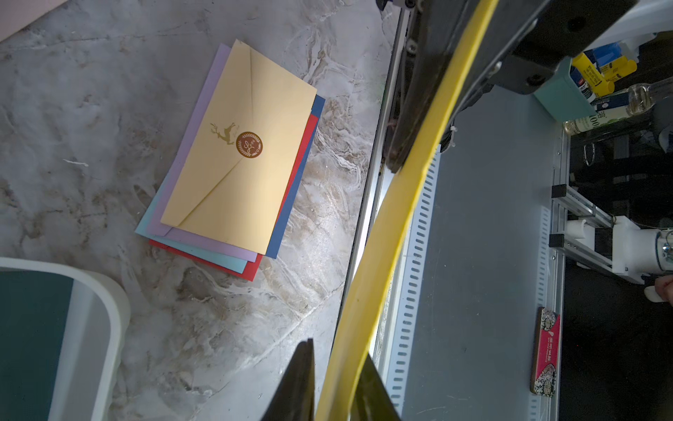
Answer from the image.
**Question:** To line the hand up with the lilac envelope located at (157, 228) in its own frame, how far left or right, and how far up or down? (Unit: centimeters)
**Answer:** To center the lilac envelope located at (157, 228) on the tool axis, the gripper moves 17.8 cm to the left and 2.9 cm down.

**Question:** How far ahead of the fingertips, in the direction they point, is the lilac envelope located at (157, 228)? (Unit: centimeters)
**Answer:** The axial distance from the jaws to the lilac envelope located at (157, 228) is 14.9 cm.

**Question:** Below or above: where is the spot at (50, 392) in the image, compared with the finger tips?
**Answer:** In the image, the spot at (50, 392) is below the finger tips.

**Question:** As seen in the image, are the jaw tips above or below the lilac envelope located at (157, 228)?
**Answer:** In the image, the jaw tips are below the lilac envelope located at (157, 228).

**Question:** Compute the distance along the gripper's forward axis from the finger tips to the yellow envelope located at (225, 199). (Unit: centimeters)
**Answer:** The approach depth from the fingertips to the yellow envelope located at (225, 199) is about 18.9 cm.

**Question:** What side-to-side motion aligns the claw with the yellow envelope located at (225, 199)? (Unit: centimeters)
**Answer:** Centering the tool tip on the yellow envelope located at (225, 199) calls for a sideways translation of 12.2 cm to the left.

